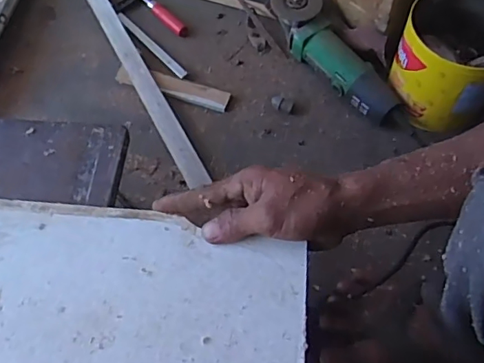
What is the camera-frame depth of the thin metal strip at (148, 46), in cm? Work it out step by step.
Edge pixels: (117, 14), (186, 77)
Actual size parallel to the image plane ≈ 15.9 cm
Size in pixels = √((186 − 117)² + (77 − 14)²) = 93 px
Focal length ≈ 510 px
Distance = focal length × actual size / size in pixels = 510 × 15.9 / 93 = 87.2 cm
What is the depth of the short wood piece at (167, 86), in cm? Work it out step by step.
Edge pixels: (117, 71), (228, 104)
Actual size parallel to the image plane ≈ 18.7 cm
Size in pixels = √((228 − 117)² + (104 − 71)²) = 116 px
Distance = focal length × actual size / size in pixels = 510 × 18.7 / 116 = 82.2 cm
